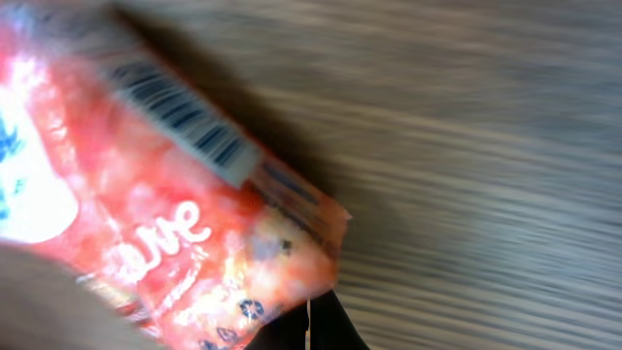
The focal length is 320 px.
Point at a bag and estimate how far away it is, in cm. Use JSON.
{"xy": [150, 197], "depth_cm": 6.8}
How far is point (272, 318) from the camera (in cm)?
6.7
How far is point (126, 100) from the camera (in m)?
0.07
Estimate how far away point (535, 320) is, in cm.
9.2
